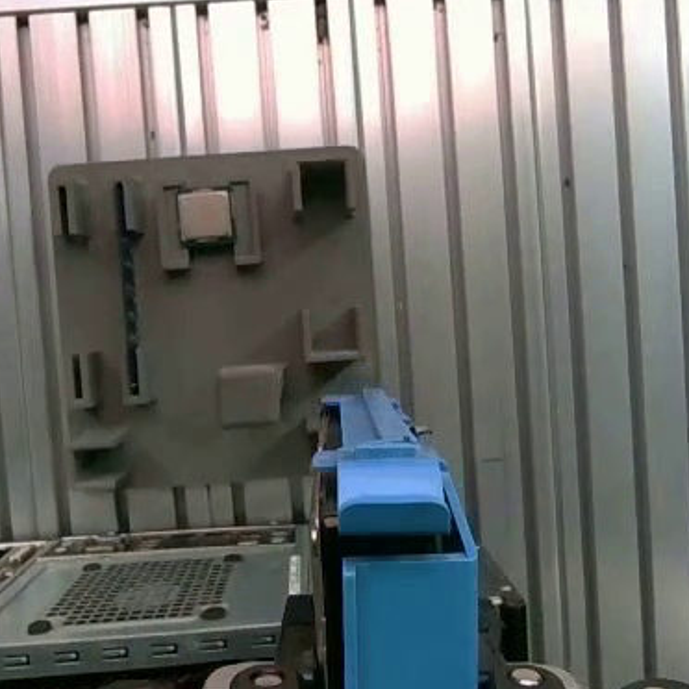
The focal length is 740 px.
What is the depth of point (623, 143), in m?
0.505
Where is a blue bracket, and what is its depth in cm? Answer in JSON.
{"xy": [408, 602], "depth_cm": 11.1}
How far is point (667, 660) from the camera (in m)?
0.517
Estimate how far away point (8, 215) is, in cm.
49.1
